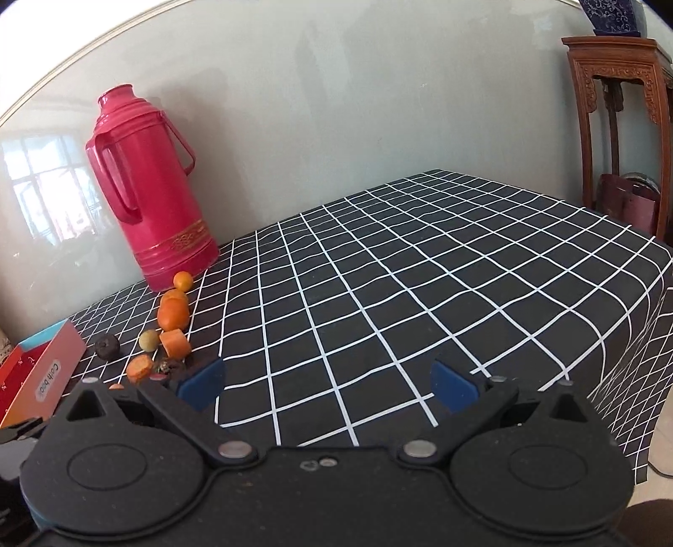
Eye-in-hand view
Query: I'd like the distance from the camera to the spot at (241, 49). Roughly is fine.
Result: 18 in.
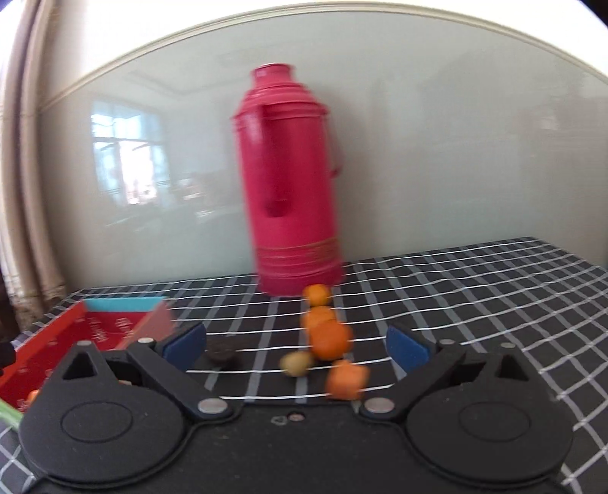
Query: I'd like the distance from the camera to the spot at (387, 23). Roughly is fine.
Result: 16 in.
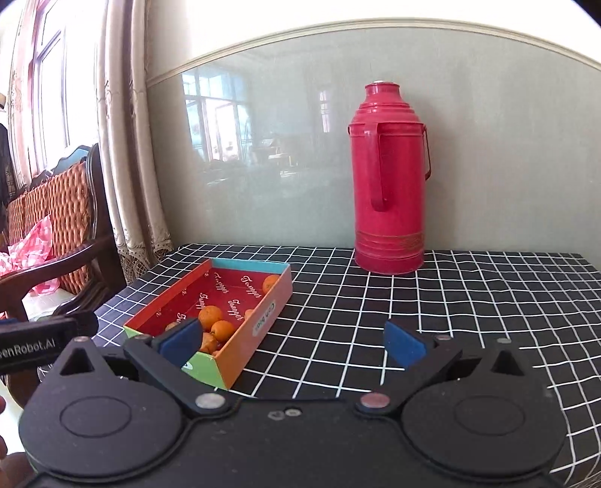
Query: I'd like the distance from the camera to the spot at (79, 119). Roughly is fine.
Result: 37 in.
